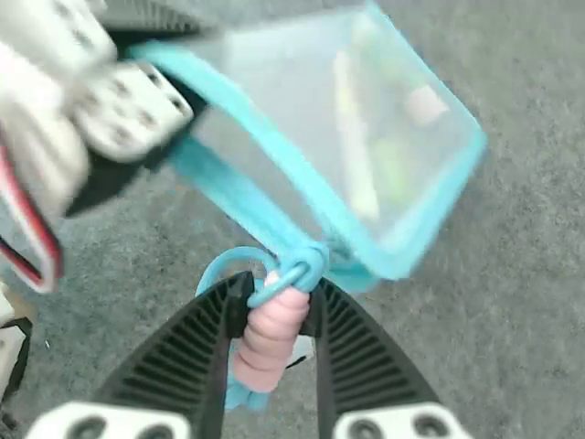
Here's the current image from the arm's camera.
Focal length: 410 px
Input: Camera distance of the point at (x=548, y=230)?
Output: Roughly 32.0cm.
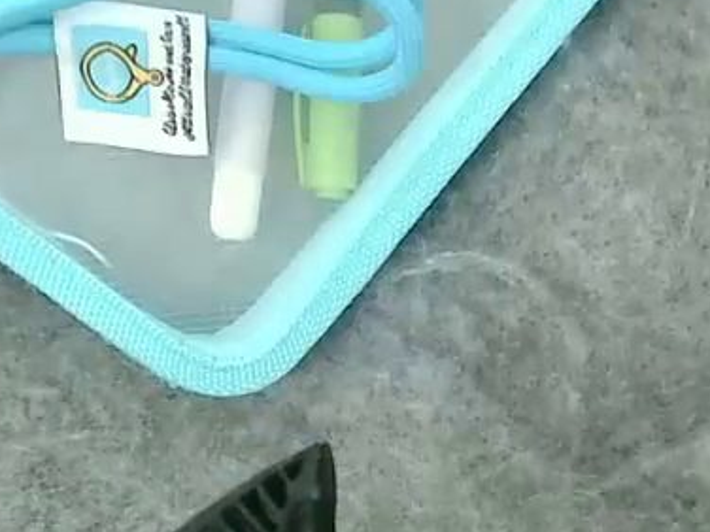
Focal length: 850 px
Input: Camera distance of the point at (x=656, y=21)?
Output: Roughly 21.6cm.
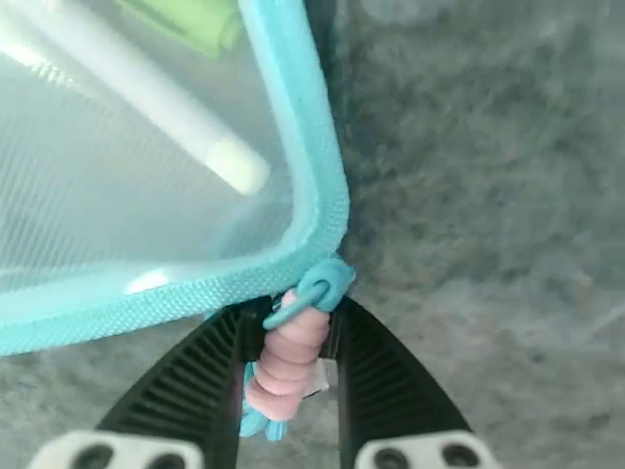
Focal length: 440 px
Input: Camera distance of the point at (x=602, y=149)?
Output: Roughly 11.6cm.
